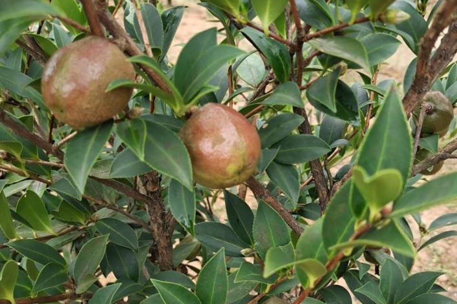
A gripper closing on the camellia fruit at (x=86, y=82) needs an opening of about 39 mm.
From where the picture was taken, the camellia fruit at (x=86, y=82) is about 298 mm away.
